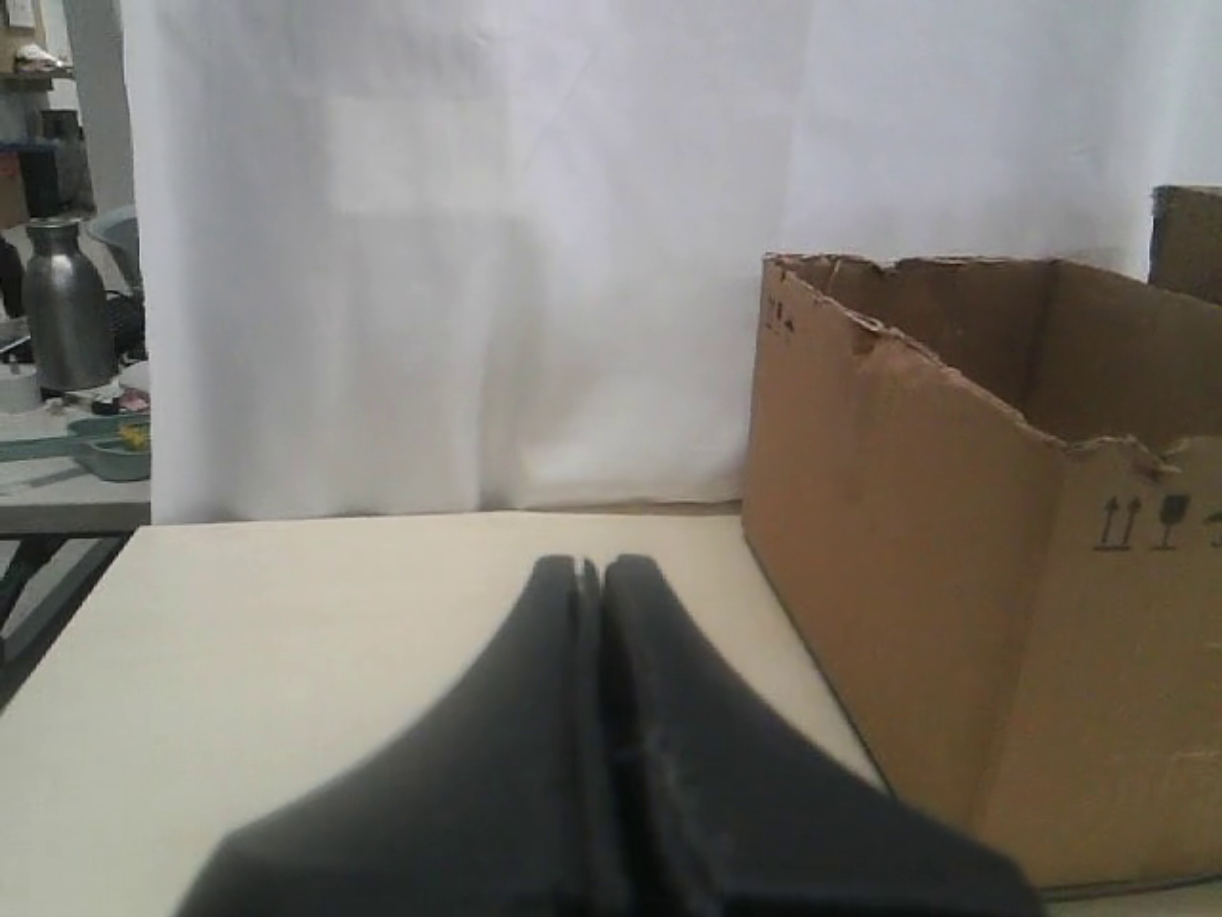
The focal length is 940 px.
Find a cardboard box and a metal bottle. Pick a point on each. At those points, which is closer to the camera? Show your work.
Cardboard box: pixel (1186, 243), depth ≈ 54.7 cm
Metal bottle: pixel (65, 295), depth ≈ 92.1 cm
Comparison: 54.7 < 92.1
Answer: cardboard box
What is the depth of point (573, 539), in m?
0.67
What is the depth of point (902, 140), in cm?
66.1
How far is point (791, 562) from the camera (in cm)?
57.6
